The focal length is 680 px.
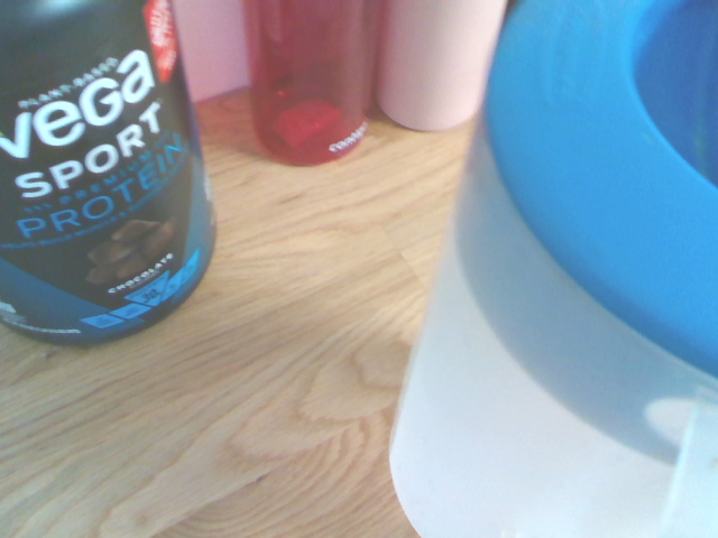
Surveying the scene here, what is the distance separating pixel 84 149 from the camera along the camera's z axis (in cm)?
24.1

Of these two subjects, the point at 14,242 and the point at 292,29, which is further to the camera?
the point at 292,29

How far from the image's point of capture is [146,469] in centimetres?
32.5

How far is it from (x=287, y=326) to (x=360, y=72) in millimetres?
151

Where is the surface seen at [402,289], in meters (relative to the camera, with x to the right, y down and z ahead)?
(0.024, 0.015, 0.386)

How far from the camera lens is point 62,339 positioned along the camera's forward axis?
1.099ft

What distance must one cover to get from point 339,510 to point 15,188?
0.646ft

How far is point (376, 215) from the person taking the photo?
414mm

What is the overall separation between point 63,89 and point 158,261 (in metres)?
0.115

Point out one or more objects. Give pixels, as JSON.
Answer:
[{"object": "blue lid", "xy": [629, 168]}]

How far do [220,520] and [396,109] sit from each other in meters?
0.270

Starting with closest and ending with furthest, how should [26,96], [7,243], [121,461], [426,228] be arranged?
1. [26,96]
2. [7,243]
3. [121,461]
4. [426,228]

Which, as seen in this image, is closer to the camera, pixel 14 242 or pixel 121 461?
pixel 14 242

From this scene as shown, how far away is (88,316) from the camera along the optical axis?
32.0cm

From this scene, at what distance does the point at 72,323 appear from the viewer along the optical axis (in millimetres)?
322

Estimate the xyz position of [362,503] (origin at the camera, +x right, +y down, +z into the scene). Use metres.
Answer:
(0.001, 0.114, 0.322)

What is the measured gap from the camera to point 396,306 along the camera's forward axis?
38.0cm

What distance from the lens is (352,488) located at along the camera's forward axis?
325mm
